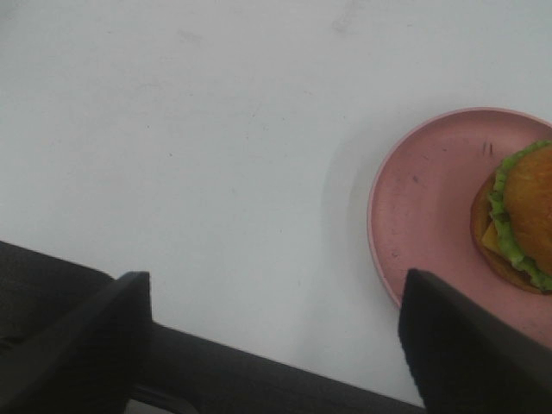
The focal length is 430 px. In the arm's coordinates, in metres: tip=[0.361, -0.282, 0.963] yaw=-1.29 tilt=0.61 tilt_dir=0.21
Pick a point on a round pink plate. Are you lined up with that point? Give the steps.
Round pink plate: at (422, 207)
Spot straight below the gripper: (255, 297)
Error right in the picture: about 0.132 m
Error up in the picture: about 0.070 m
Picture right, in the arm's axes = (cos(yaw), sin(yaw)) = (cos(-1.29), sin(-1.29)) = (0.277, -0.961)
Picture up, in the arm's axes = (-sin(yaw), cos(yaw)) = (0.961, 0.277)
Move = error right * picture right + error up * picture up = 0.132 * (0.277, -0.961) + 0.070 * (0.961, 0.277) = (0.104, -0.107) m
Target = tip + move = (0.361, -0.282) + (0.104, -0.107) = (0.465, -0.389) m
Distance to move = sqrt(0.104^2 + (-0.107)^2) = 0.149 m
Lined up (within 0.02 m)? 0.149 >= 0.02, so no
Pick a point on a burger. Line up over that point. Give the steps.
Burger: at (519, 217)
Spot straight below the gripper: (255, 297)
Error right in the picture: about 0.164 m
Error up in the picture: about 0.050 m
Picture right, in the arm's axes = (cos(yaw), sin(yaw)) = (cos(-1.29), sin(-1.29)) = (0.277, -0.961)
Picture up, in the arm's axes = (-sin(yaw), cos(yaw)) = (0.961, 0.277)
Move = error right * picture right + error up * picture up = 0.164 * (0.277, -0.961) + 0.050 * (0.961, 0.277) = (0.093, -0.144) m
Target = tip + move = (0.361, -0.282) + (0.093, -0.144) = (0.454, -0.426) m
Distance to move = sqrt(0.093^2 + (-0.144)^2) = 0.171 m
Lined up before moving (within 0.02 m)? 0.171 >= 0.02, so no
